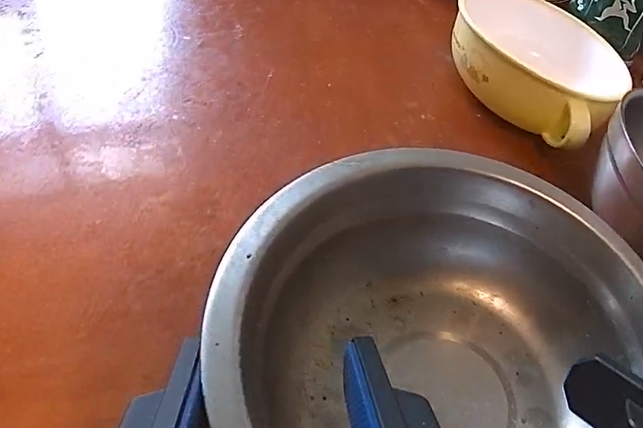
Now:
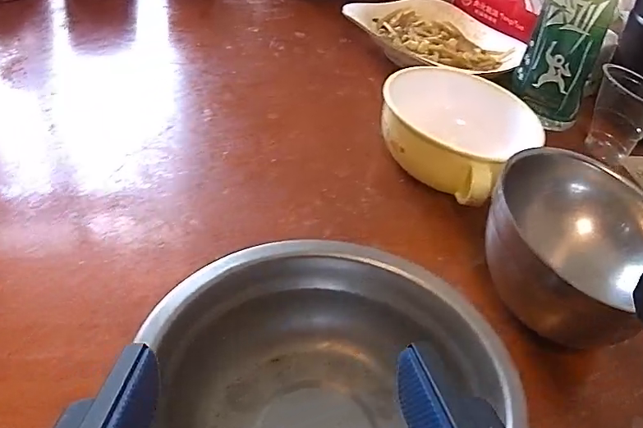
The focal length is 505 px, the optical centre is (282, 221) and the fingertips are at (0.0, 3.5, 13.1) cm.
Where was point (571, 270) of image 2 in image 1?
out of view
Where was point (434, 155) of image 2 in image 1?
[526, 87]
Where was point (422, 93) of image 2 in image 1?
[495, 16]
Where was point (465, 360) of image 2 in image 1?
[620, 313]
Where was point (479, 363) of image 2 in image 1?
[640, 317]
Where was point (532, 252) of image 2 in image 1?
out of view
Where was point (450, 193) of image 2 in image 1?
[537, 133]
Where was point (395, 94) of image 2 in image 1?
[472, 14]
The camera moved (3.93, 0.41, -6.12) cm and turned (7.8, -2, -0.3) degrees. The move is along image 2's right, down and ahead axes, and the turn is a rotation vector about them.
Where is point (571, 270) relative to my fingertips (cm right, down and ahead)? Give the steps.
In image 1: out of view, so can't triangulate
Estimated depth ≈ 24.2 cm
Right of the camera ≈ 15.7 cm
Down from the camera ≈ 2.7 cm
From the fingertips = (right, down, depth) - fingertips = (15.7, 2.7, 24.2) - (0.0, 3.5, 13.1) = (15.7, -0.8, 11.1) cm
Is that point where the fingertips would close? no
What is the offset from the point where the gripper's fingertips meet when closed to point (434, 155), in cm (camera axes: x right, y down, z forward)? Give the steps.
In image 1: (526, 87)
Lens distortion: too large to triangulate
Estimated depth ≈ 28.7 cm
Right of the camera ≈ 9.0 cm
Down from the camera ≈ -3.9 cm
From the fingertips = (right, down, depth) - fingertips = (9.0, -3.9, 28.7) - (0.0, 3.5, 13.1) = (9.0, -7.4, 15.6) cm
Is that point where the fingertips would close? no
